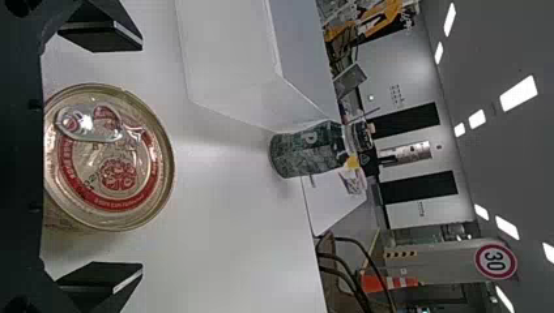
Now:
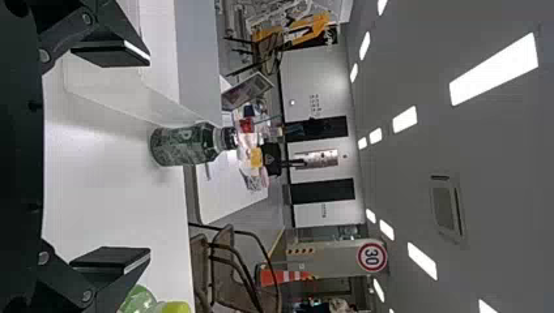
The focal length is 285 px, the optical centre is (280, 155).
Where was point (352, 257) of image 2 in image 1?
[467, 261]
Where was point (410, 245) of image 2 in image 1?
[547, 246]
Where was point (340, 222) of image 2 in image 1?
[442, 220]
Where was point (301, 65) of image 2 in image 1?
[376, 57]
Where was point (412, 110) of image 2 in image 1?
[528, 80]
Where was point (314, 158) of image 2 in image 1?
[402, 153]
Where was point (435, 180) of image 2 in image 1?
out of view
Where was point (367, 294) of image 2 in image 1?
[489, 304]
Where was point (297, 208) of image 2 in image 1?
[389, 208]
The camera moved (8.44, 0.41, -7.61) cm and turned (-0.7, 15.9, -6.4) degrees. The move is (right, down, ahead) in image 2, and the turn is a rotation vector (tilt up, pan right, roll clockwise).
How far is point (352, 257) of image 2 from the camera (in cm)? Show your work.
Match in image 1: (467, 261)
Lens distortion: small
Without the rotation = (467, 261) rotated by (0.7, -15.9, 6.4) degrees = (358, 258)
Shift in x = 358 - 352 = 6 px, too small to triangulate
Depth ~ 436.3 cm
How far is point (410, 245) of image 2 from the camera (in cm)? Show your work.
Match in image 1: (547, 246)
Lens distortion: small
Without the rotation = (547, 246) rotated by (0.7, -15.9, 6.4) degrees = (417, 247)
Shift in x = 417 - 410 = 7 px, too small to triangulate
Depth ~ 461.2 cm
